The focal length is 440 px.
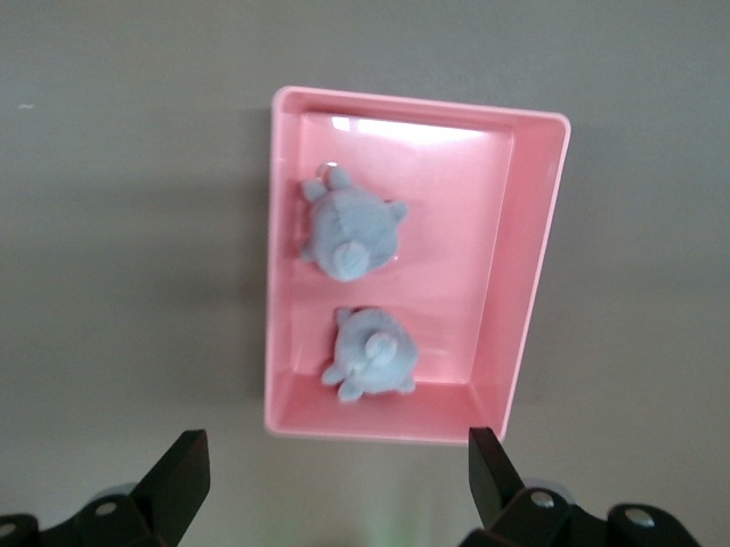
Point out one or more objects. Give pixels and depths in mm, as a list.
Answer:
- pink bin (502,263): 468 mm

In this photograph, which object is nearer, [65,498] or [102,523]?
[102,523]

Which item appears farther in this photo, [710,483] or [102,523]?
[710,483]

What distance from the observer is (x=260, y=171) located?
17.87 inches

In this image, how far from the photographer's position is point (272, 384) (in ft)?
1.44

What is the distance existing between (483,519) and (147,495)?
93 millimetres

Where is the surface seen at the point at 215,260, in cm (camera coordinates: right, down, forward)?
(-16.7, -1.6, 48.1)

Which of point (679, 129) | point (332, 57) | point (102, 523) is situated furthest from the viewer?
point (679, 129)

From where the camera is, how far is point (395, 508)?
23.38 inches

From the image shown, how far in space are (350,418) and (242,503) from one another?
0.24 m

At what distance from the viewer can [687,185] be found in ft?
1.54

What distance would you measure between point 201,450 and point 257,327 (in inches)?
14.59

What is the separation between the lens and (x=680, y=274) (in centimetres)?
50.1

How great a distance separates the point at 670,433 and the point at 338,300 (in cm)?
46.8

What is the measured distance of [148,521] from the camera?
4.39 inches

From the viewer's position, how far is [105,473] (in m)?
0.56

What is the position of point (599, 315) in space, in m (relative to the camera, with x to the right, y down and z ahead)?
(0.271, 0.047, 0.514)

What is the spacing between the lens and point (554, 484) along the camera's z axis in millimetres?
584
